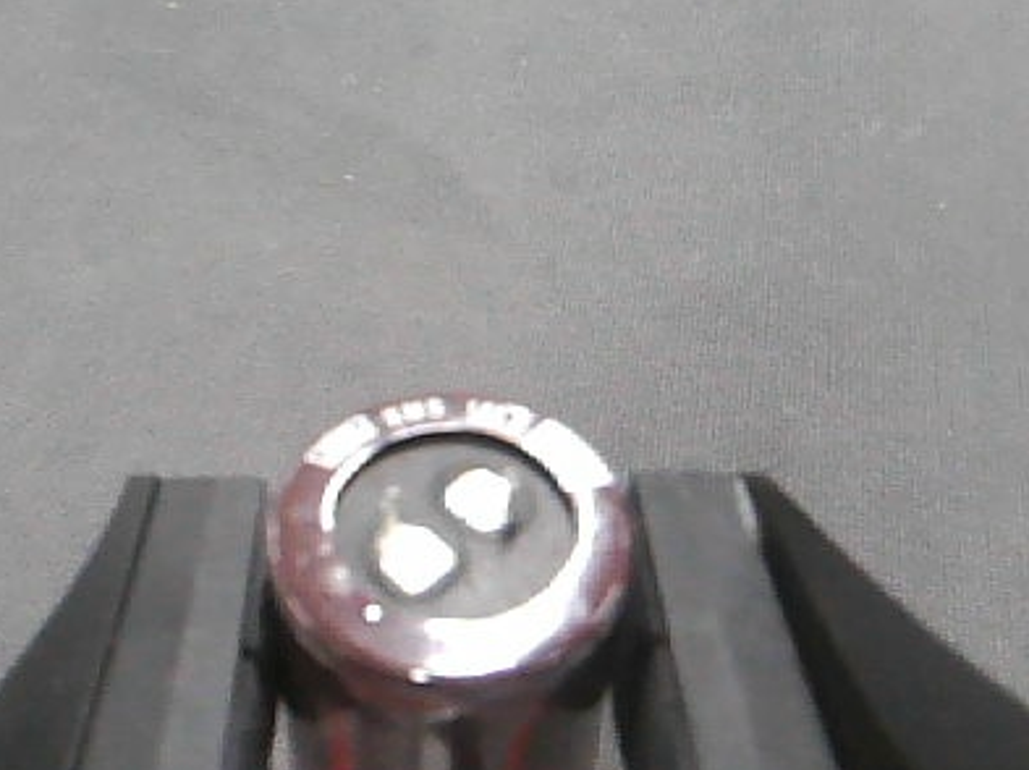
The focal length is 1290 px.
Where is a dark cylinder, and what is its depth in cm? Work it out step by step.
Location: (449, 530)
Edge pixels: (289, 642), (608, 642)
Span in pixels = 608 - 289 = 319 px
True span ≈ 2.3 cm
Depth = focal length · true span / span in pixels = 1290 · 2.3 / 319 = 9.3 cm
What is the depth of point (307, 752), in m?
0.102
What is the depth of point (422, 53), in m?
0.675
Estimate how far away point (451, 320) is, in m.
0.548
